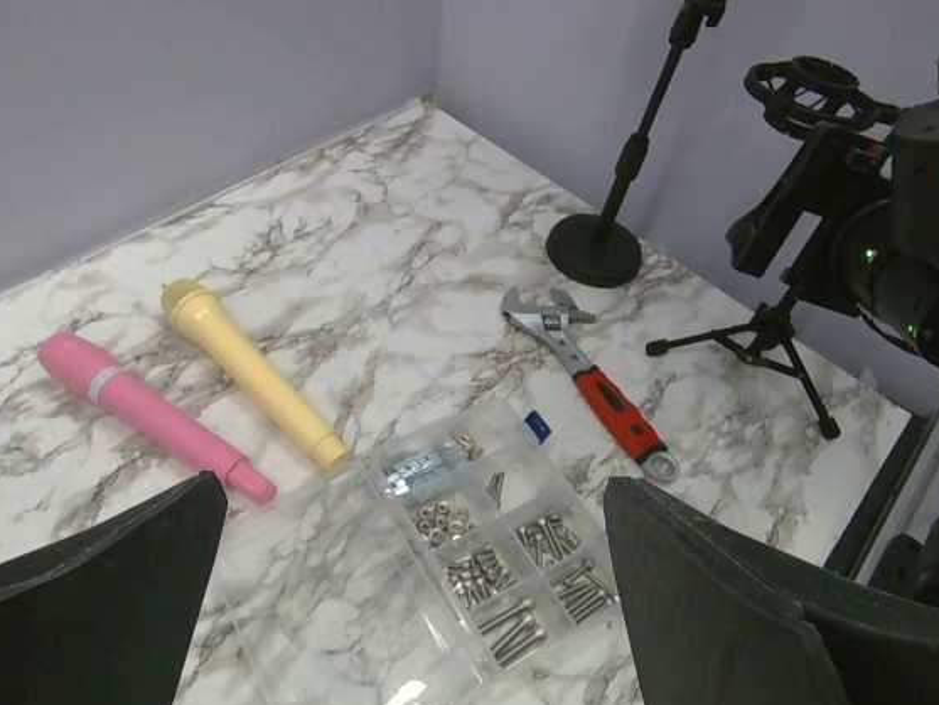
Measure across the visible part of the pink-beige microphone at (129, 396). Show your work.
Actual size ≈ 23.1 cm
Opposite edges: (43, 343), (275, 487)
Size in pixels = √((275 − 43)² + (487 − 343)²) = 273 px
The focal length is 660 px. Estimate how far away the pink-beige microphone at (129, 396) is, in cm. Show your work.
Distance from the camera = focal length × actual size / size in pixels = 660 × 23.1 / 273 = 55.8 cm
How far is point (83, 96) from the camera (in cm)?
57.4
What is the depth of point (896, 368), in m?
0.713
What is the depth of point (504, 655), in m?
0.484
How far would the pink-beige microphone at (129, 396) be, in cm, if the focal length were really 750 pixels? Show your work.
Distance from the camera = focal length × actual size / size in pixels = 750 × 23.1 / 273 = 63.5 cm
